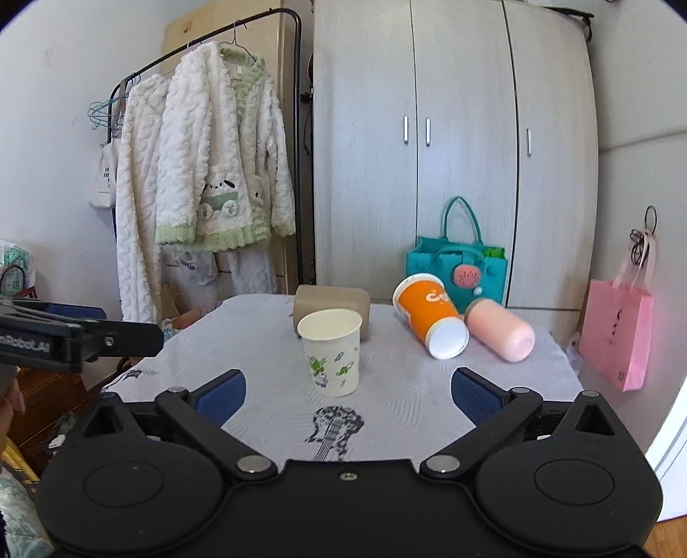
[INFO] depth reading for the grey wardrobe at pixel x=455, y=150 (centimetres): 93
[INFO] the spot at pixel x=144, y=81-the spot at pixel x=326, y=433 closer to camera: spot at pixel x=326, y=433
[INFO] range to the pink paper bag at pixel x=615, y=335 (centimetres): 67
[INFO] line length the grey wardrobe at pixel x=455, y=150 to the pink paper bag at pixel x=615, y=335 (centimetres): 77
